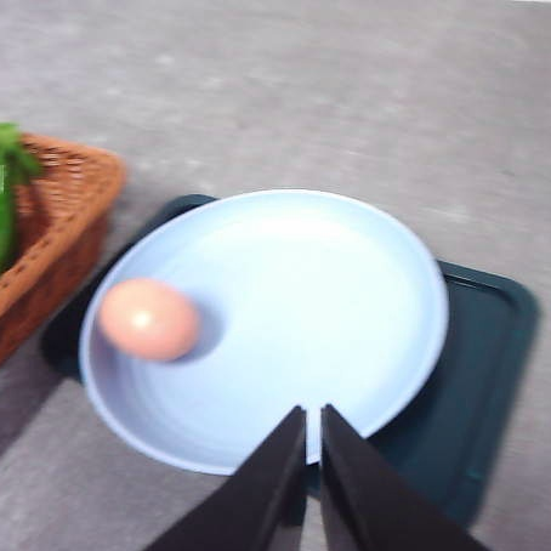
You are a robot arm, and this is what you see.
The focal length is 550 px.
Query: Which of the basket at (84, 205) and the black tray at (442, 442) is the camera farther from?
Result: basket
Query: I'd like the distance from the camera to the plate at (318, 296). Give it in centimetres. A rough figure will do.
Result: 33
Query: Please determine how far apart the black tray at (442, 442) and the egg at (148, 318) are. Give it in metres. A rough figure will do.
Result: 0.16
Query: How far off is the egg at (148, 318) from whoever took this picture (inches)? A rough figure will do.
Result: 11
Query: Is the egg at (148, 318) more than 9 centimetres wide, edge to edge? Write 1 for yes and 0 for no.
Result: 0
